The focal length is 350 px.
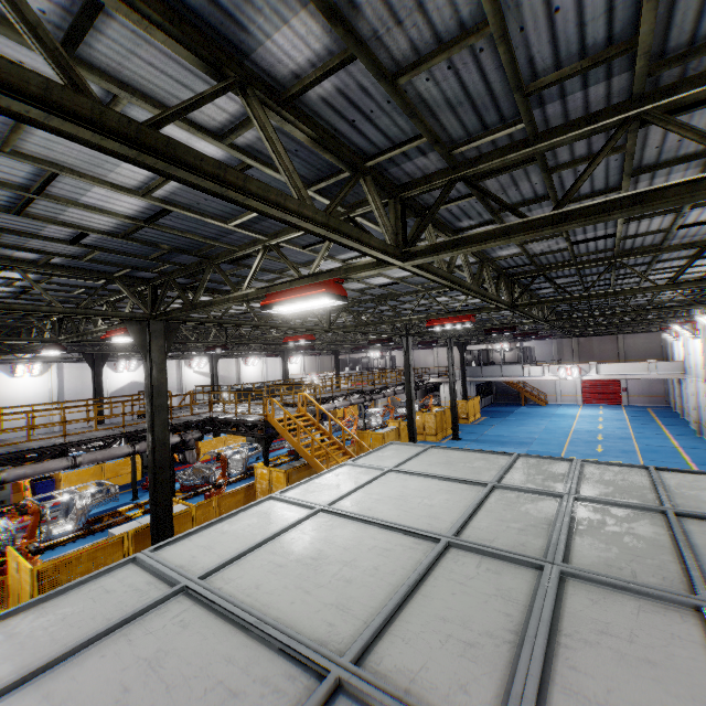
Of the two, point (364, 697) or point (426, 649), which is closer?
point (364, 697)

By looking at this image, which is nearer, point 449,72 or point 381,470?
point 449,72

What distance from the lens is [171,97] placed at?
332 centimetres

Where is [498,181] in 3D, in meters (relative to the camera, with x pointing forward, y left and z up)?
(5.29, -2.18, 2.57)

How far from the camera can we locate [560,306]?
20500 mm

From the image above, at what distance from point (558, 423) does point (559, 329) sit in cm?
1254

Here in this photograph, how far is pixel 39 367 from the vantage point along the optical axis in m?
30.3

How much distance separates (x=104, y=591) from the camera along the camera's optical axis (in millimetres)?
3463

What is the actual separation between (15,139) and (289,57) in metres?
3.07

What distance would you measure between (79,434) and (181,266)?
1134cm

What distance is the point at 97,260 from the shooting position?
784 centimetres

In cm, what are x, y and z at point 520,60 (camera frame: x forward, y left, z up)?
(312, -148, 259)

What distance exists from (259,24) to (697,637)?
5.53 meters

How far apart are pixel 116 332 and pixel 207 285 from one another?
2.98 m

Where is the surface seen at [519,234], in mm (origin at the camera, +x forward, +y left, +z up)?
(4309, -2026, 1447)

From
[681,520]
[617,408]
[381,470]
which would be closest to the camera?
[681,520]

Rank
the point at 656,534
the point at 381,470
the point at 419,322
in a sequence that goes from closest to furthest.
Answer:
1. the point at 656,534
2. the point at 381,470
3. the point at 419,322

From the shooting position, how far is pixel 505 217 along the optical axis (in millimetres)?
6730

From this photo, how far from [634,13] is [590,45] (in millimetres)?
314

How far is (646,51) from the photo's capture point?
3.01 m

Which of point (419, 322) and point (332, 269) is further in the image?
point (419, 322)

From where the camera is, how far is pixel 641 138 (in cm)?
440

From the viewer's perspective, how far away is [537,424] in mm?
32188
